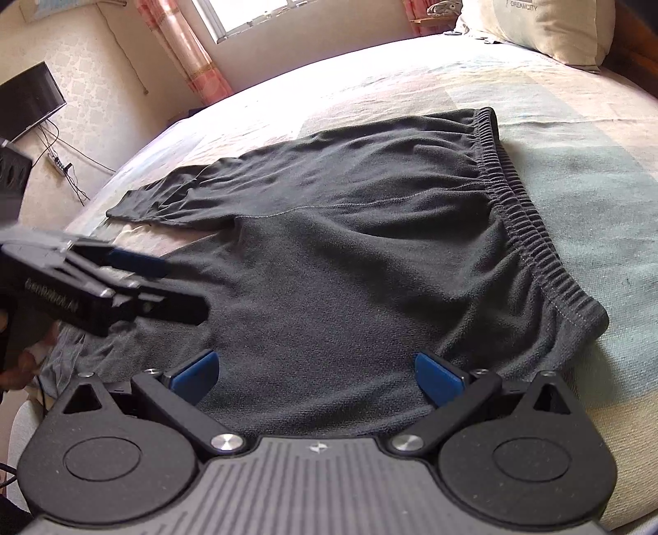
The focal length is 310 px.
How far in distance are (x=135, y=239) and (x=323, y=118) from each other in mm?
363

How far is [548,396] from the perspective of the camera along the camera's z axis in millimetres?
67

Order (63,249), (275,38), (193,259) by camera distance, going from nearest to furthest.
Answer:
1. (63,249)
2. (193,259)
3. (275,38)

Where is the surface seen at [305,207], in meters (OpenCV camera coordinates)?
(-0.012, -0.065, 0.258)

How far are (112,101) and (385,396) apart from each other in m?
2.752

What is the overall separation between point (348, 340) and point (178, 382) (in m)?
0.098

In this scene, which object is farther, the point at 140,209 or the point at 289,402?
the point at 140,209

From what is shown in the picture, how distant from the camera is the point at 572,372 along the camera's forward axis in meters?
0.105

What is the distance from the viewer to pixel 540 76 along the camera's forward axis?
0.336 m

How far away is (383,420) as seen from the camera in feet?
0.426

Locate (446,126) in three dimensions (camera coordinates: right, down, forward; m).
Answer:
(0.134, -0.164, 0.272)

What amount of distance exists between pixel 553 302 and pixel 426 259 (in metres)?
0.082

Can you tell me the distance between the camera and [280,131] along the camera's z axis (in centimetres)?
49.4

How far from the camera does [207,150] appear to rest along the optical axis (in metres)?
0.603

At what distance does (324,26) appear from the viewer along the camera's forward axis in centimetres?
177.2

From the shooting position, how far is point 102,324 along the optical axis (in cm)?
9.8

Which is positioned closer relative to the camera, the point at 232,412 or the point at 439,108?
the point at 232,412
